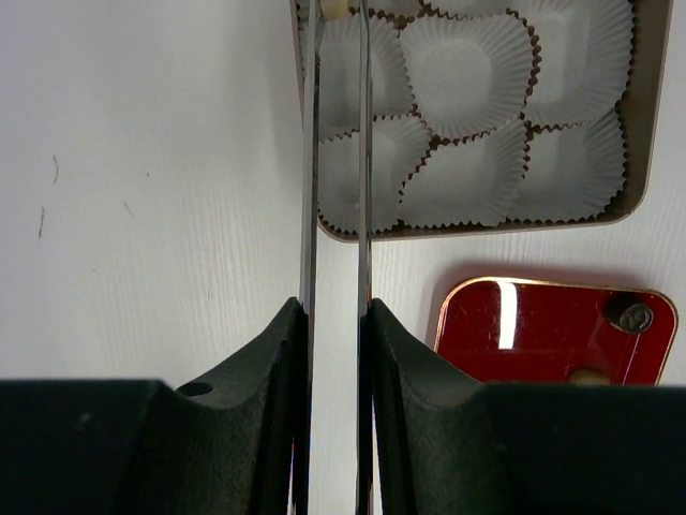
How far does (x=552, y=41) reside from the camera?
9.85 inches

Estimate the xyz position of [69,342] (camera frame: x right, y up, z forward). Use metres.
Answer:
(-0.215, -0.065, 0.325)

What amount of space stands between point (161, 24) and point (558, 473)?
0.31 metres

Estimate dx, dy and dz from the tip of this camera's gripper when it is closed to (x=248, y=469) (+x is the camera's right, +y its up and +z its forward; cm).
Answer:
(-1.0, -1.2, -9.0)

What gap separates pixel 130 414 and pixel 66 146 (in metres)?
0.32

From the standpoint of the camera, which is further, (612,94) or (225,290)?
(225,290)

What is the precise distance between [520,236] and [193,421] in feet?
0.95

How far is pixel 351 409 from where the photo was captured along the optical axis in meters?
0.34

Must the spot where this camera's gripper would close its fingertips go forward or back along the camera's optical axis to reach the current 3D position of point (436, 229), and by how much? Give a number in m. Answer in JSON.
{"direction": "forward", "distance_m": 0.108}

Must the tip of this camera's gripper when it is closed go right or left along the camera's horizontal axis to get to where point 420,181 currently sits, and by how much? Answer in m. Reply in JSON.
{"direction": "right", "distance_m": 0.050}

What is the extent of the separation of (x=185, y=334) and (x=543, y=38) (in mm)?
315

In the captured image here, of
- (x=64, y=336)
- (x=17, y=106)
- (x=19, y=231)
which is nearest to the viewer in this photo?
(x=17, y=106)

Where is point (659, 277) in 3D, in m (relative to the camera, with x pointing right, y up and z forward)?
(0.229, -0.013, 0.302)

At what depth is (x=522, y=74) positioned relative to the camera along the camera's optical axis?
0.23 meters

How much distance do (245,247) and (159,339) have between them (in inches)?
4.07

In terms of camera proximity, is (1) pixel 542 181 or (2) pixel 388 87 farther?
(1) pixel 542 181

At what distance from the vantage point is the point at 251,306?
12.31 inches

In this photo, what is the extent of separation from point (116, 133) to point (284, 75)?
12.0cm

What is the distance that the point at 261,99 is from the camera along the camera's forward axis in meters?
0.27

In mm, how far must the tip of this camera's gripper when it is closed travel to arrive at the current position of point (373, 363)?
32

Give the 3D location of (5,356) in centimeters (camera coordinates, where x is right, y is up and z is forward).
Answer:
(-26.8, -7.7, 33.0)

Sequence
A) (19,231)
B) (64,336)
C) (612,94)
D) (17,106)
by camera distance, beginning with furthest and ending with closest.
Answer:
1. (64,336)
2. (19,231)
3. (17,106)
4. (612,94)

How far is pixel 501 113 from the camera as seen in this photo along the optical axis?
0.24 meters

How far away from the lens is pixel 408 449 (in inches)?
2.53

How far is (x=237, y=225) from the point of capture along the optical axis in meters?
0.30

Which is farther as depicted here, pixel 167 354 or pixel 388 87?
pixel 167 354

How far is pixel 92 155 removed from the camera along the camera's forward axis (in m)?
0.28
